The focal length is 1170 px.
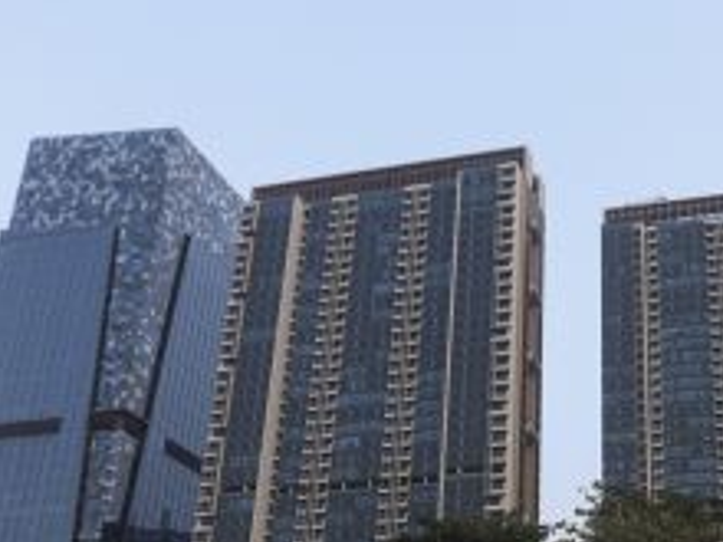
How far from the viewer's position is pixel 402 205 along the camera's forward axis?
215 feet

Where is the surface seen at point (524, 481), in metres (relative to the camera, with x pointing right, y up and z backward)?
(8.36, -10.88, -59.72)

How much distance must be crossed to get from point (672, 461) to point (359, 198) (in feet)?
78.4

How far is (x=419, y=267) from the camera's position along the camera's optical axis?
6310 cm

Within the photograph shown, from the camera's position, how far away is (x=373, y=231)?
2558 inches

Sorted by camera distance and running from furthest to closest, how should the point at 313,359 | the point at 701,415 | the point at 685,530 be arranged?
the point at 313,359, the point at 701,415, the point at 685,530

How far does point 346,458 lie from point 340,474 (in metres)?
0.89

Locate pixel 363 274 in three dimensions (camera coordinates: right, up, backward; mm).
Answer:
(234, -220, -63651)

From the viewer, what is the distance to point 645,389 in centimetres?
5461

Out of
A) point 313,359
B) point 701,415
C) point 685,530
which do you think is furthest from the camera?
point 313,359

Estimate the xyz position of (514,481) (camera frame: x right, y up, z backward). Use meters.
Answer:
(7.65, -10.60, -58.25)

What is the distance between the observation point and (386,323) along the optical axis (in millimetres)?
61972

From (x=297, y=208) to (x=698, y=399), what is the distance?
25.9 meters

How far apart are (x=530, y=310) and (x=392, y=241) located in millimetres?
8289

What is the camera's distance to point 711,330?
5443 cm

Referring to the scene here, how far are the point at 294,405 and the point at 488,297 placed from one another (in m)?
11.4

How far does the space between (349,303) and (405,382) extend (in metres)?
5.47

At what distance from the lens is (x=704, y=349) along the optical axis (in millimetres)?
54000

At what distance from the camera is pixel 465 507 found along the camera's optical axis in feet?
188

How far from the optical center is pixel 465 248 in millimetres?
63438

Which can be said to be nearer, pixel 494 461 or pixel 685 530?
pixel 685 530
